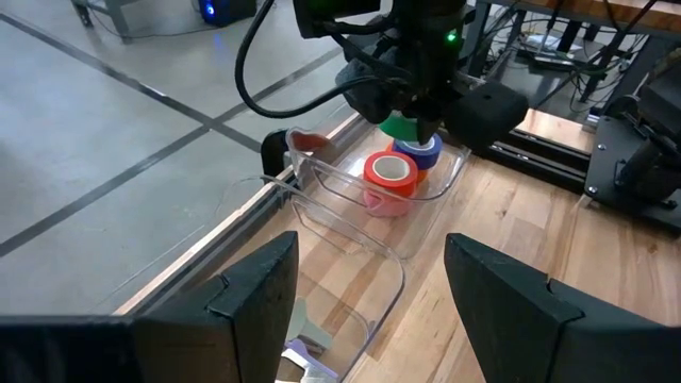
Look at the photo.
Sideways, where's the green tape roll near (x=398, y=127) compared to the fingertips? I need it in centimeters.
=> right 4.9 cm
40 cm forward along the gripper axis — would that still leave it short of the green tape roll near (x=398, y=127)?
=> no
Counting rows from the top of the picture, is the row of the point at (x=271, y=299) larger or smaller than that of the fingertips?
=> larger
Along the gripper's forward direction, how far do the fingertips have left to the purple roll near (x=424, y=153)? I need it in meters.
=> about 0.317 m
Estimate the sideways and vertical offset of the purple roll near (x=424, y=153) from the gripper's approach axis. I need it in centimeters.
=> right 8.8 cm; down 4.2 cm
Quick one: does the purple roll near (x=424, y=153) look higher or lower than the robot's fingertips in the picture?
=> higher
